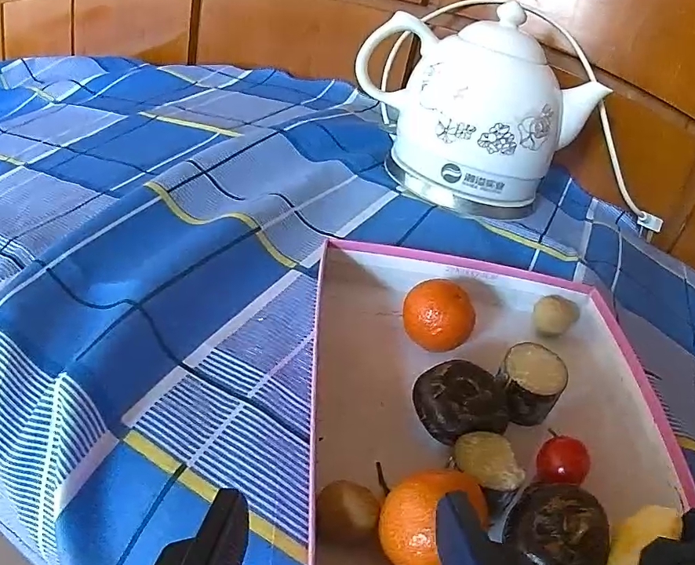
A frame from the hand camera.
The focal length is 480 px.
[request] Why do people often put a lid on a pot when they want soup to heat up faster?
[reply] A lid traps heat and steam, so less energy escapes and the soup warms more quickly.
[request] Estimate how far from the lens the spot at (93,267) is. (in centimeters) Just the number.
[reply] 27
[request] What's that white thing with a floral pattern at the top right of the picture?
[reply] An electric kettle
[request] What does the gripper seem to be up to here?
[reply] It seems to be picking up or placing pieces of fruit and vegetables in a shallow box.
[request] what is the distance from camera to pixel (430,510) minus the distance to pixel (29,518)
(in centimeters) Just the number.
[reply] -2
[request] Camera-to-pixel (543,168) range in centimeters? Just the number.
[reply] 42
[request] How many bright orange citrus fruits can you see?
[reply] There are two orange citrus fruits.
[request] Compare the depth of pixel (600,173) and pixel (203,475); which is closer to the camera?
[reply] pixel (203,475)
